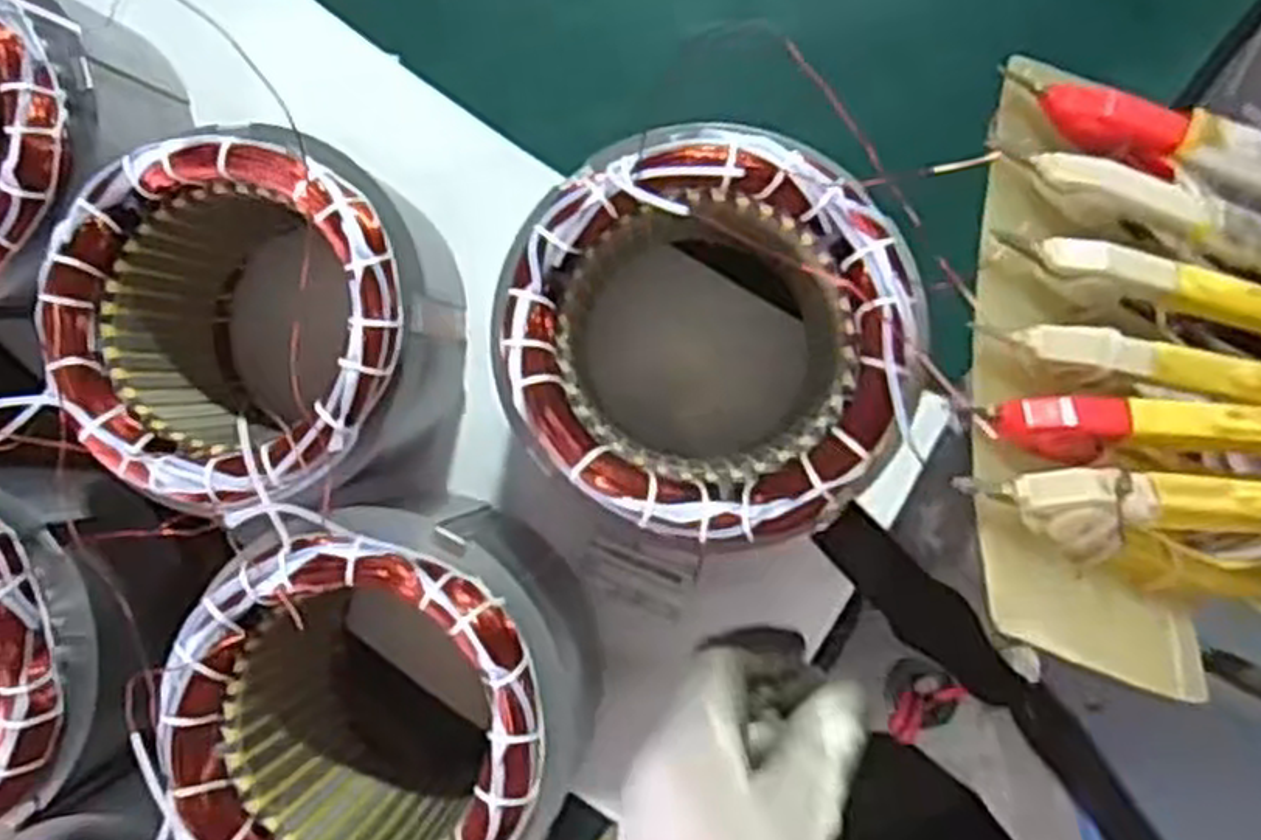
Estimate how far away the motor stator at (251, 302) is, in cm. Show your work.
Endpoints: (35, 325), (463, 325)
Actual size ≈ 18.6 cm
Size in the image = 463 − 35 = 428 px
Focal length ≈ 1100 px
Depth = focal length × actual size ÷ size in the image = 1100 × 18.6 ÷ 428 = 47.8 cm
